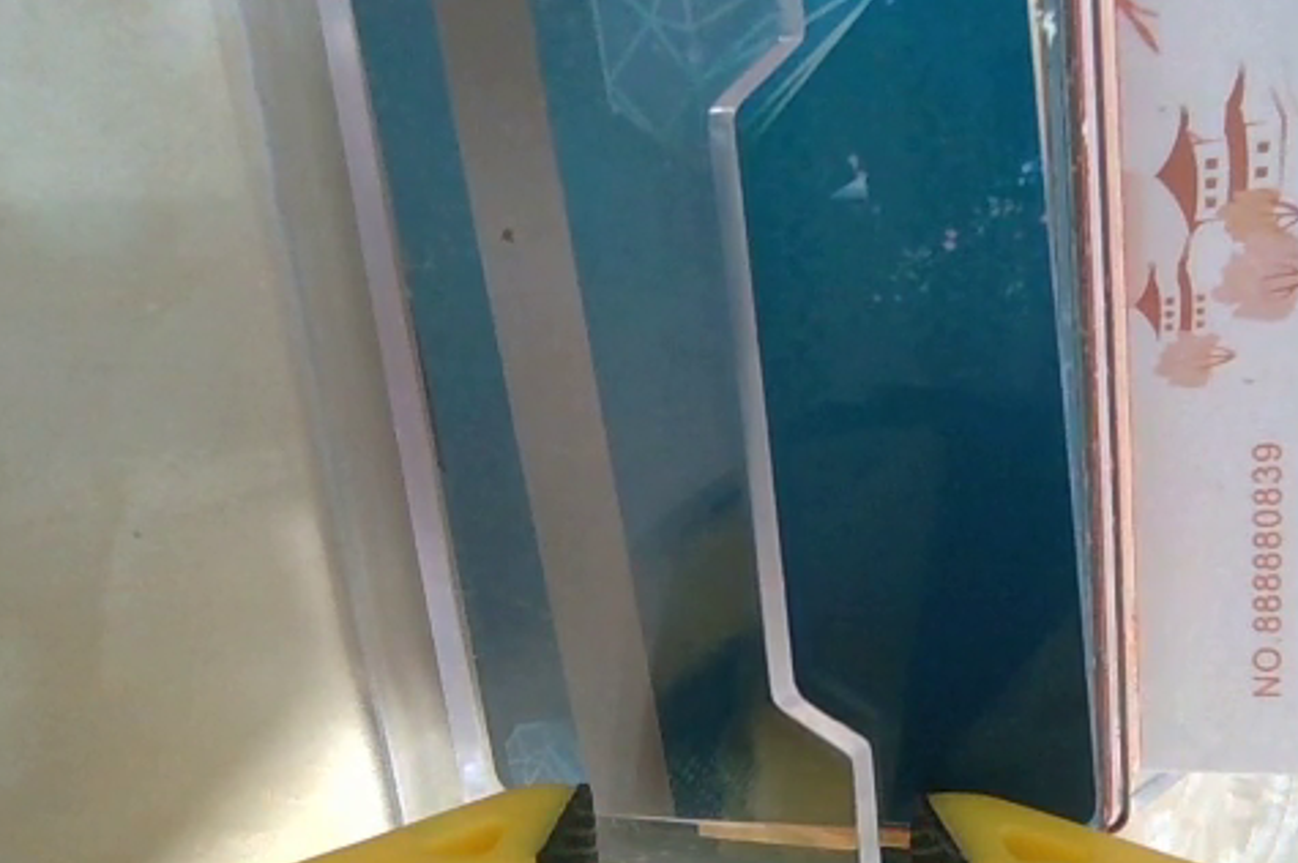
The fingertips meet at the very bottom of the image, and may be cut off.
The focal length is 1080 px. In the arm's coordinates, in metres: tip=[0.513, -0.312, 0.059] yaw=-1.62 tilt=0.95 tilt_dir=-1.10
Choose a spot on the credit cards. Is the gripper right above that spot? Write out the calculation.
Credit cards: at (927, 331)
Spot straight below the gripper: (756, 841)
Error right in the image ≈ -0.003 m
Error up in the image ≈ 0.044 m
Image right, in the arm's axes = (cos(yaw), sin(yaw)) = (cos(-1.62), sin(-1.62)) = (-0.049, -0.999)
Image up, in the arm's axes = (-sin(yaw), cos(yaw)) = (0.999, -0.049)
Move = error right × image right + error up × image up = -0.003 × (-0.049, -0.999) + 0.044 × (0.999, -0.049) = (0.044, 0.001) m
New position = tip + move = (0.513, -0.312) + (0.044, 0.001) = (0.557, -0.311) m
Distance to move = √(0.044² + 0.001²) = 0.044 m
Lined up (within 0.02 m)? 0.044 ≥ 0.02, so no
